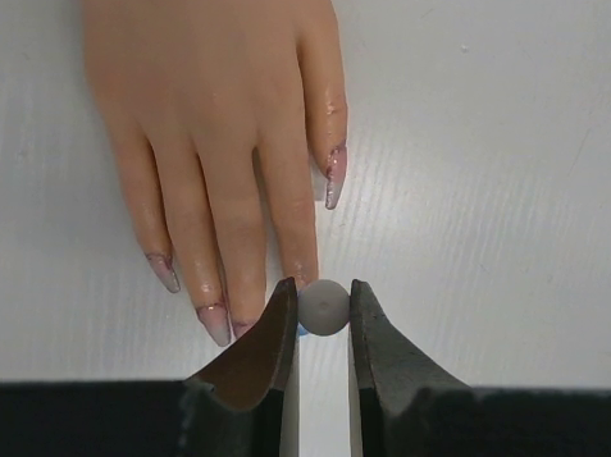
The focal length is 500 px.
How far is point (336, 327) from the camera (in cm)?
13.5
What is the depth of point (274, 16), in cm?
15.5
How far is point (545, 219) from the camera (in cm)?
23.9
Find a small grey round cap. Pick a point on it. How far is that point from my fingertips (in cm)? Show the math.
Where the fingertips would meet: at (327, 292), depth ≈ 14.9 cm
Small grey round cap: at (323, 300), depth ≈ 13.4 cm
Forward = object depth - fingertip depth = 13.4 - 14.9 = -1.5 cm
Right of the fingertips ≈ -0.1 cm
Down from the fingertips ≈ 0.0 cm
Distance = sqrt(forward^2 + right^2 + down^2) = sqrt((-1.5)^2 + (-0.1)^2 + 0.0^2) = 1.5 cm
